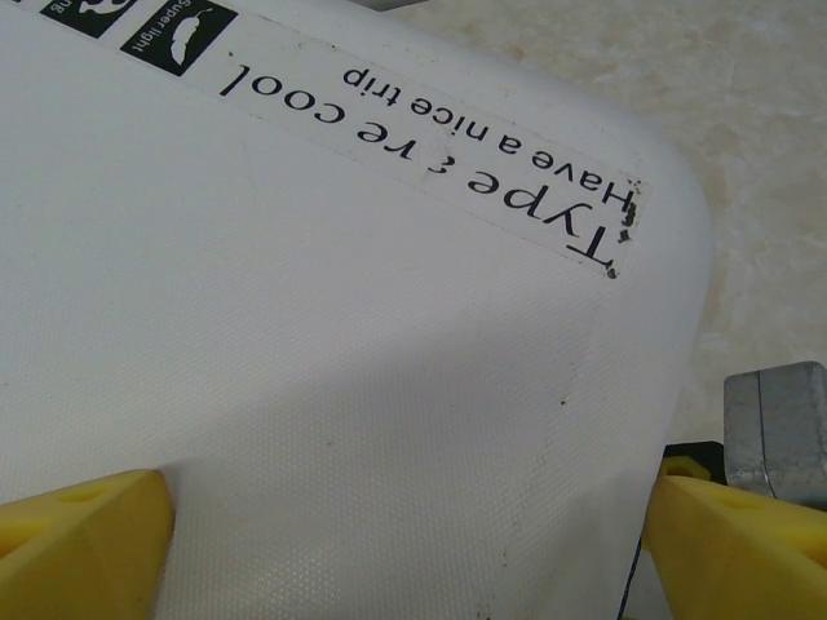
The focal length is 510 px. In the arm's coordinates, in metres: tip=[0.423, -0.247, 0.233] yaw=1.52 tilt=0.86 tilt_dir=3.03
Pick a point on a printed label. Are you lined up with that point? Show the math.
Printed label: pixel (171, 41)
Spot straight below the gripper: (409, 499)
Offset right in the picture ~ -0.065 m
Offset up in the picture ~ 0.114 m
Picture right, in the arm's axes = (cos(yaw), sin(yaw)) = (cos(1.52), sin(1.52)) = (0.051, 0.999)
Picture up, in the arm's axes = (-sin(yaw), cos(yaw)) = (-0.999, 0.051)
Move = offset right * picture right + offset up * picture up = -0.065 * (0.051, 0.999) + 0.114 * (-0.999, 0.051) = (-0.117, -0.059) m
Goal = tip + move = (0.423, -0.247) + (-0.117, -0.059) = (0.306, -0.306) m
Length of the move = sqrt((-0.117)**2 + (-0.059)**2) = 0.131 m
Lined up (within 0.02 m)? 0.131 >= 0.02, so no
